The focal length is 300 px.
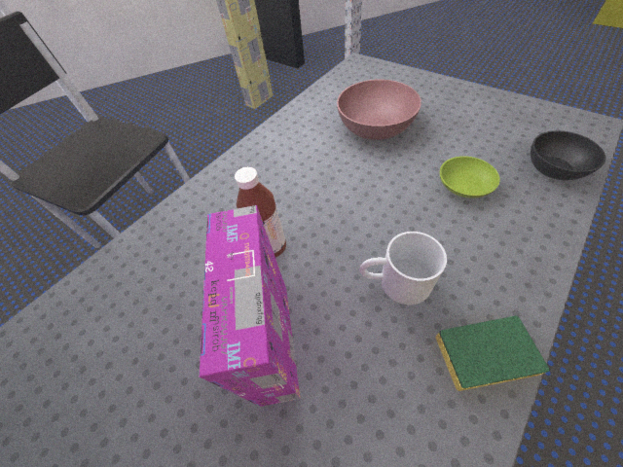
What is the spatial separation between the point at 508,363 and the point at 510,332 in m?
0.043

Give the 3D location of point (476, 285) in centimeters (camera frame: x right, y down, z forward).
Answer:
(26.2, 8.3, 47.6)

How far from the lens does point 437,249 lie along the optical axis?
1.429ft

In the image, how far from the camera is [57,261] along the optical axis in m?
1.445

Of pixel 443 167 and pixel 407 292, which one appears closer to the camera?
pixel 407 292

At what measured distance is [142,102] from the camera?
2.236 meters

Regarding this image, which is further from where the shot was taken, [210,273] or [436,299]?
[436,299]

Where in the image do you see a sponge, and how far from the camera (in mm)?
(490, 353), 392 mm

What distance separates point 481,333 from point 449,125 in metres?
0.501

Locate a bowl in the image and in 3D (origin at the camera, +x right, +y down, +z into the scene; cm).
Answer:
(469, 176), at (31.9, -11.5, 60.5)

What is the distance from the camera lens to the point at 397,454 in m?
0.362

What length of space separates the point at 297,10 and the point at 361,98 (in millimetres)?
1799

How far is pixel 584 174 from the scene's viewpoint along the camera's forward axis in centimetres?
53.7

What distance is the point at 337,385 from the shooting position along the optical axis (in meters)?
0.410

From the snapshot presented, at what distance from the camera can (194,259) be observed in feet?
1.806

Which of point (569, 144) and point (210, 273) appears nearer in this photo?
point (210, 273)

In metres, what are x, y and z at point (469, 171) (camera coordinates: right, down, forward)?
(0.322, -0.126, 0.610)

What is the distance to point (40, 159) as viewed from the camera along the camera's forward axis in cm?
116.0

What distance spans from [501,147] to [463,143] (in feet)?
0.252
